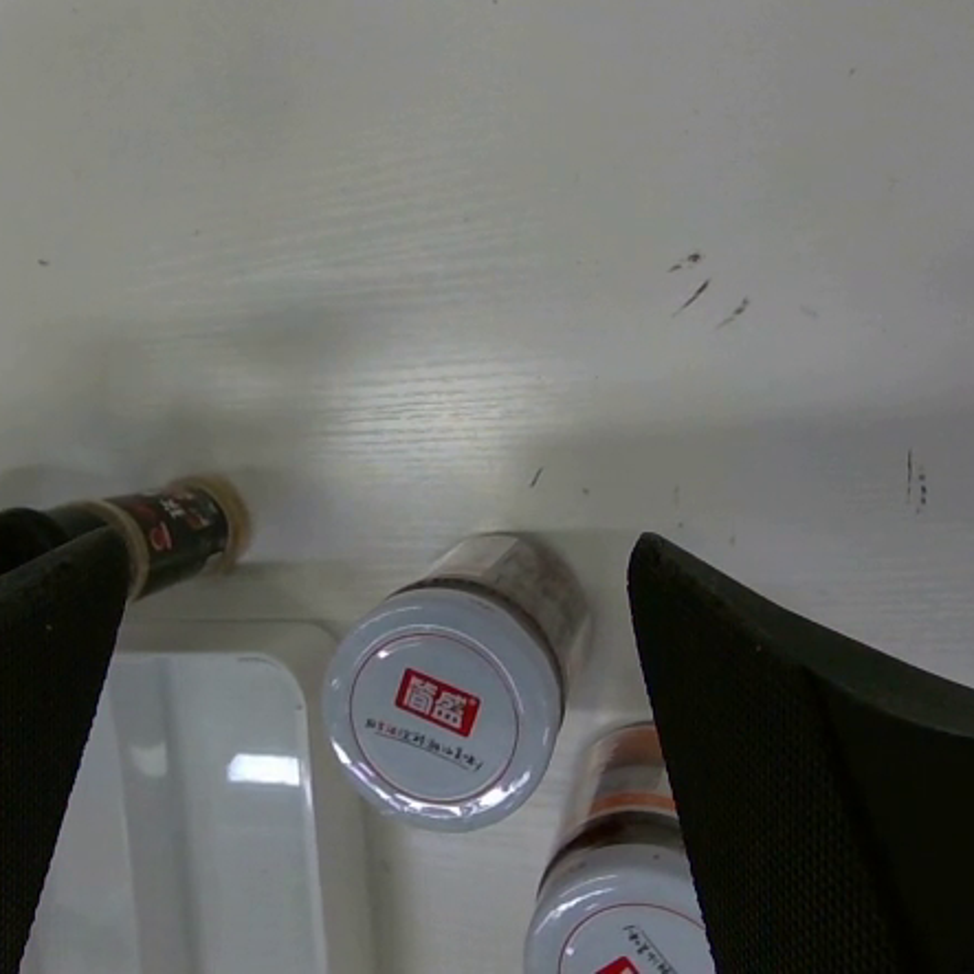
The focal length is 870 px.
How far must the jaws travel forward to reach the level of the slim dark bottle at pixel column 181, row 528? Measure in cm. Reply in plain English. -> The slim dark bottle at pixel column 181, row 528 is 8.5 cm ahead.
For this image, determine the depth of the stray pale-lidded jar at pixel column 449, row 678. Measure in cm. Reply in plain English. -> That's 21.5 cm.
Is the stray pale-lidded jar at pixel column 449, row 678 rightward of where the gripper currently is? -> yes
